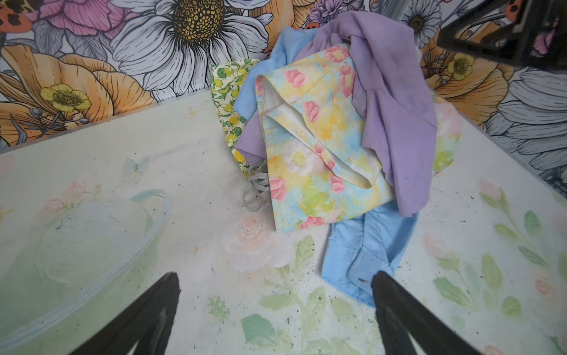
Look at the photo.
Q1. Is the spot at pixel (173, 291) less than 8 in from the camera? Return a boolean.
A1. true

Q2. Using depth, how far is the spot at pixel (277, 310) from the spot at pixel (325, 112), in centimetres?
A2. 28.6 cm

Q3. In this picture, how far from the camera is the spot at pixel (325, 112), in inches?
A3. 12.9 in

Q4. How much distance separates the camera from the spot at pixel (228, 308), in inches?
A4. 10.7 in

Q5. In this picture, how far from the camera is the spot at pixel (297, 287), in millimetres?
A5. 289 mm

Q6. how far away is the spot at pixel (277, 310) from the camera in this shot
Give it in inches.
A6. 10.8 in

